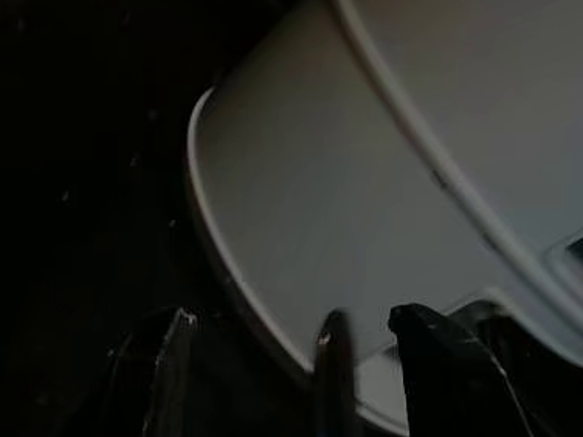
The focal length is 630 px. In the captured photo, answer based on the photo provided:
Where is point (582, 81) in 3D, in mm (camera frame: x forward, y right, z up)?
(196, 86, 41)

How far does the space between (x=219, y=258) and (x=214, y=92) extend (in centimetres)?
9.7

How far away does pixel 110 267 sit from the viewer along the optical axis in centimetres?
24.2

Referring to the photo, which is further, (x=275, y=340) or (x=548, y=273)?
(x=275, y=340)

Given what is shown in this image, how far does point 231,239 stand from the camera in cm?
27.0

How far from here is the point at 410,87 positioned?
22.3cm

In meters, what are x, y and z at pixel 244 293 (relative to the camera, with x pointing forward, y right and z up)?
(0.266, -0.020, -0.032)

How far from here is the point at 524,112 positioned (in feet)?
0.672

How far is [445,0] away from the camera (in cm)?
21.9

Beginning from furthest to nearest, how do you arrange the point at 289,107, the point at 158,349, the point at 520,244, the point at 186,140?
the point at 186,140 > the point at 289,107 > the point at 520,244 > the point at 158,349

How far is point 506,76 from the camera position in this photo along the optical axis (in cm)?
20.6

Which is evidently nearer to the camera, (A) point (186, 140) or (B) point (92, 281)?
(B) point (92, 281)

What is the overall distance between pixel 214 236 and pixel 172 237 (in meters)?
0.018

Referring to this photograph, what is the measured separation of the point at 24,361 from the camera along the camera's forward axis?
0.195 m

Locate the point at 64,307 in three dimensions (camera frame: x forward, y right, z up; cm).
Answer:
(21.7, -8.0, -3.1)

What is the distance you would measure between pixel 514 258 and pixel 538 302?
0.076 ft

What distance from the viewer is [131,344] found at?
0.297ft

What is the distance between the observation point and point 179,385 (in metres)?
0.093

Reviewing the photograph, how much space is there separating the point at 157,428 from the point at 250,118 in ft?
0.701

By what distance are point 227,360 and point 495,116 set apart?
0.137 m

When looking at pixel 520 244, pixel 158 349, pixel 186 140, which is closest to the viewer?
pixel 158 349

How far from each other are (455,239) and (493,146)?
34 millimetres

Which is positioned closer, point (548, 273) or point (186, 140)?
point (548, 273)
